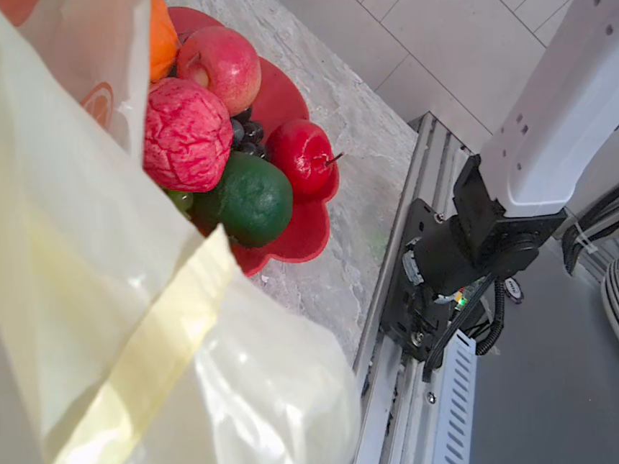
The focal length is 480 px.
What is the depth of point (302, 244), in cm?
38.0
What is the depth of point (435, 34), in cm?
68.3
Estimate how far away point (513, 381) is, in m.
0.51
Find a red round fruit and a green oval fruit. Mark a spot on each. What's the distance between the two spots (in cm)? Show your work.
Red round fruit: pixel (299, 144), depth: about 40.0 cm
Green oval fruit: pixel (247, 204), depth: about 33.7 cm
Offset in the image plane: about 6.3 cm
Depth offset = 40.0 - 33.7 = 6.3 cm
Straight-line distance = sqrt(offset in the image plane^2 + depth offset^2) = sqrt(6.3^2 + 6.3^2) = 8.9 cm
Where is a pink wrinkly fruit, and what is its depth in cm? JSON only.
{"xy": [189, 135], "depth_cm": 29.4}
